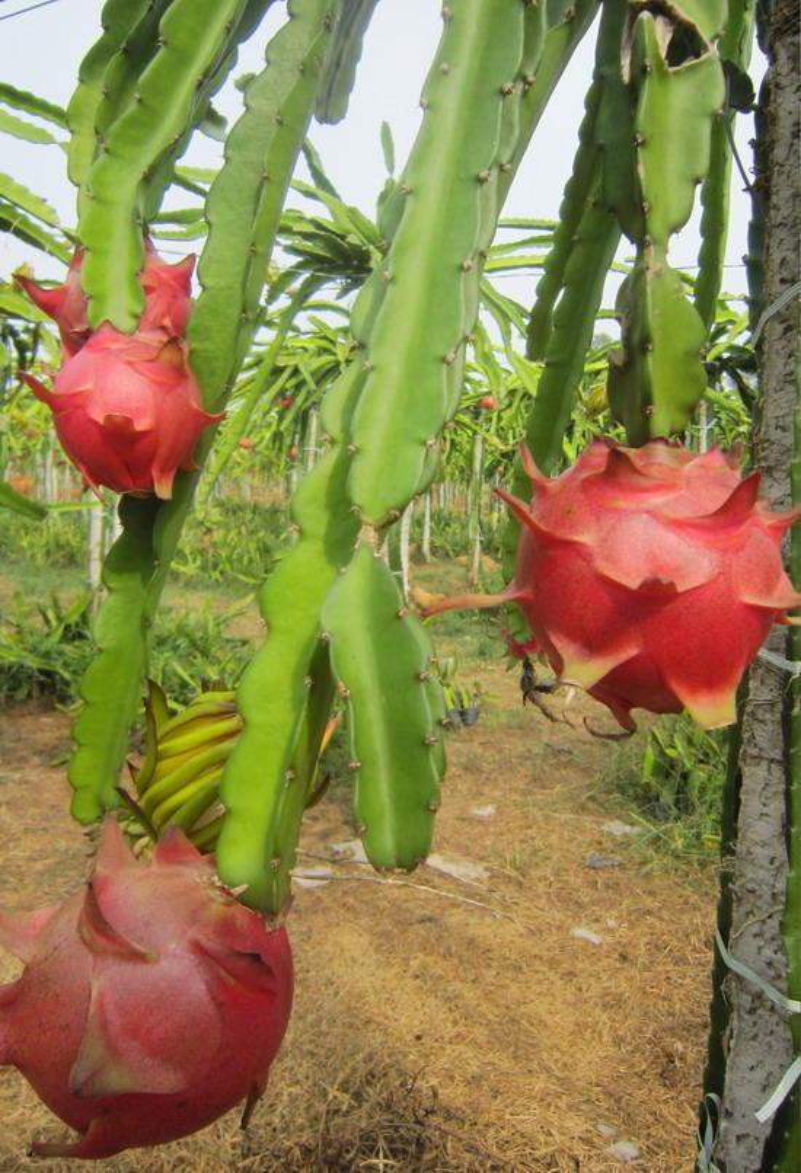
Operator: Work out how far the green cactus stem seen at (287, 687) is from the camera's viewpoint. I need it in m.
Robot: The green cactus stem seen at (287, 687) has a depth from the camera of 0.641 m.
